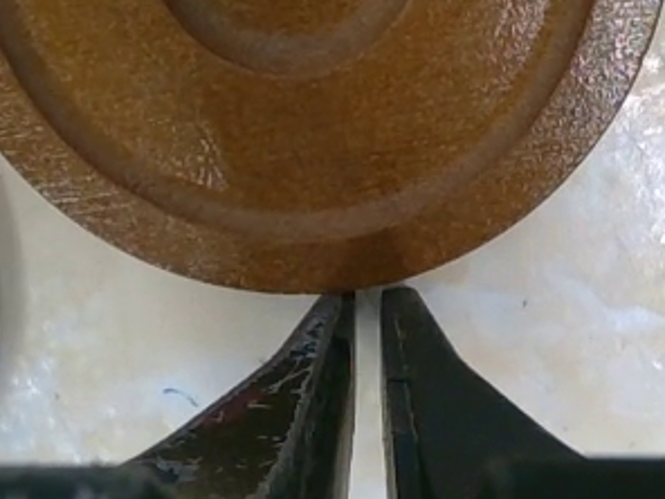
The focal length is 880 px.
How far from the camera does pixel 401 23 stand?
0.127m

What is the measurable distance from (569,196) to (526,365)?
0.102ft

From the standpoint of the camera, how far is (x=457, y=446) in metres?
0.084

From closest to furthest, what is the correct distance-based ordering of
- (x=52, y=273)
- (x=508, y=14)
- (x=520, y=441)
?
(x=520, y=441) → (x=508, y=14) → (x=52, y=273)

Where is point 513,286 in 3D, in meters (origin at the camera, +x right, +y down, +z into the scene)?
(0.031, 0.006, 0.149)

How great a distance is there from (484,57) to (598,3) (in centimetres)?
1.8

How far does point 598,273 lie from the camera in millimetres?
147

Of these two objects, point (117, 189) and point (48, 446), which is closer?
point (117, 189)

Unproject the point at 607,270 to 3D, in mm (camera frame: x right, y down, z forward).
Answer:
(47, 4, 147)

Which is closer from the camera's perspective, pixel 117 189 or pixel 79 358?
pixel 117 189

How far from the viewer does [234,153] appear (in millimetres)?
135

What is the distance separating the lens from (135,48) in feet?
0.431

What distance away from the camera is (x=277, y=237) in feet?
0.454

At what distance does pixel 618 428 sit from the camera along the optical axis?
15.6 cm

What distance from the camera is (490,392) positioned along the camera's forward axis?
0.326 ft

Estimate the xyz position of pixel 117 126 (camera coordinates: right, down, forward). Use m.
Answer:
(-0.032, -0.019, 0.135)

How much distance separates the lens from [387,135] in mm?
132

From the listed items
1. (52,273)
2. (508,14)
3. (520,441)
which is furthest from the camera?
(52,273)

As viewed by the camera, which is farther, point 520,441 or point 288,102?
point 288,102

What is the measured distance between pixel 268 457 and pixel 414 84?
0.221 ft

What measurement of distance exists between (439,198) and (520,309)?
28 millimetres

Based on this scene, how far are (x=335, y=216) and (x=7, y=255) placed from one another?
5.8 centimetres

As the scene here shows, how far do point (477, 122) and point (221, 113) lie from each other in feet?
0.127
